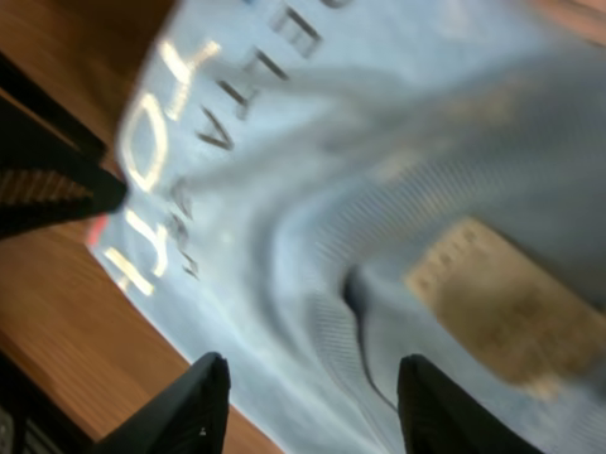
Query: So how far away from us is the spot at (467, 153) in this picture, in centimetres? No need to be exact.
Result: 13
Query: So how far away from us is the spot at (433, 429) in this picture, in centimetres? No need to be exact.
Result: 7
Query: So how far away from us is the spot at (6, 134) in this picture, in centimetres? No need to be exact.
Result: 14
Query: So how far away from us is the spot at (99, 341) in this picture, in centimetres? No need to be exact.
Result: 28
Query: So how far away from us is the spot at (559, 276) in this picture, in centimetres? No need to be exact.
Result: 13
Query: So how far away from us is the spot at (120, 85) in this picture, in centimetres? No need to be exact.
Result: 22
